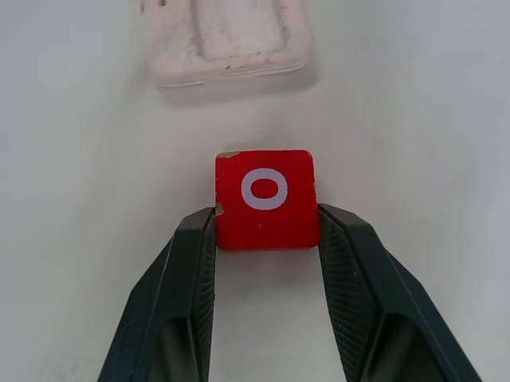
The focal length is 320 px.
Input: Could you estimate how far the red square tile is from the camera?
Output: 9.6 cm
Input: I'd like to know the width of the red square tile.
Output: 3.1 cm
